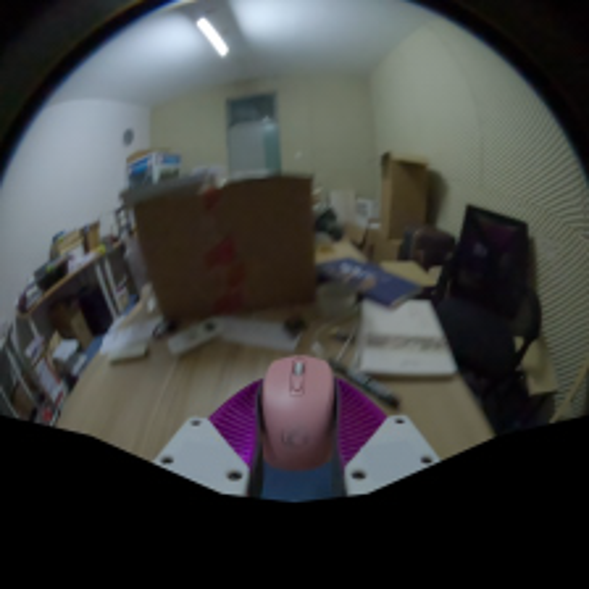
In terms of depth, which comes first from the camera: point column 477, row 243 or point column 235, row 248?
=> Point column 235, row 248.
In terms of depth, which comes first from the camera: point column 348, row 245 or point column 169, row 130?
=> Point column 348, row 245.
Measure how far point column 290, row 109 and point column 477, row 243 are from each other.
=> Approximately 11.3 feet.
Estimate the real-world distance between point column 193, row 127 and point column 214, row 145.
=> Approximately 2.0 feet.
How far away from the viewer does point column 214, row 145 sit?
=> Approximately 10.1 feet.
Where along the depth axis is point column 193, row 127, counting from the camera?
=> Approximately 9.4 feet.
